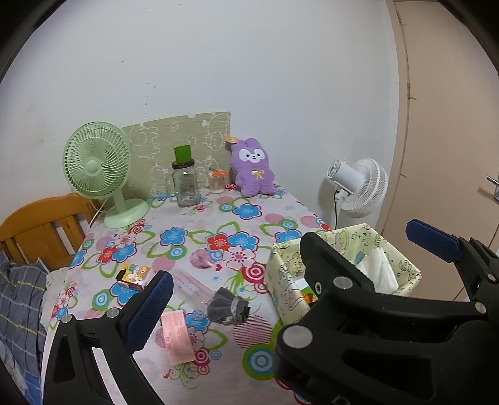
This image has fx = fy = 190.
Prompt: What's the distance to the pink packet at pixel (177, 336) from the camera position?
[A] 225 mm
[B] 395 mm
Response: A

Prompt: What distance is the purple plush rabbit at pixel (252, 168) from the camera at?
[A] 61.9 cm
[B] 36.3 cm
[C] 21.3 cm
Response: A

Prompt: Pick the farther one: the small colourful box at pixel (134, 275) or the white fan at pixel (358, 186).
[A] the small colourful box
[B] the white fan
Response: B

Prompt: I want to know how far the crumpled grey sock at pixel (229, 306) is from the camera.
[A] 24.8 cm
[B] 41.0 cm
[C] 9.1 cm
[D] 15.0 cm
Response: A

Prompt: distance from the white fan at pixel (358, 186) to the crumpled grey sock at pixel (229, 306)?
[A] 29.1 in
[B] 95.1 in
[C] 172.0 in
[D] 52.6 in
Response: A

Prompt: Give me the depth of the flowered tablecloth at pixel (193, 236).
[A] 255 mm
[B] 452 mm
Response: B

